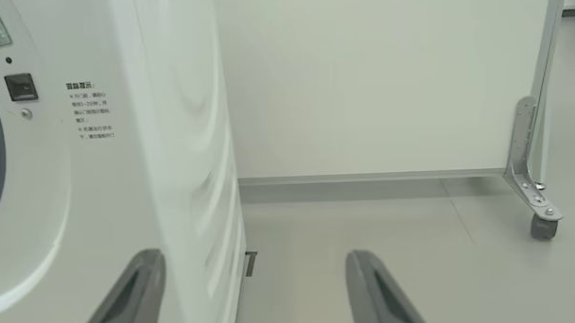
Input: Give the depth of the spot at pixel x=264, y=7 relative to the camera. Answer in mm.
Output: 981 millimeters
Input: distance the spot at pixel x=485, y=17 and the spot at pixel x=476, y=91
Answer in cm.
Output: 13.8 centimeters
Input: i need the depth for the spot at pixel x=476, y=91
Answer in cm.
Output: 104.1 centimeters
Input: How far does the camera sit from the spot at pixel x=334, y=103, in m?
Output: 1.049 meters
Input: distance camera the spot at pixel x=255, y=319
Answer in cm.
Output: 79.0 centimeters
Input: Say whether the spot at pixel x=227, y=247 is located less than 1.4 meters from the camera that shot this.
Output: yes
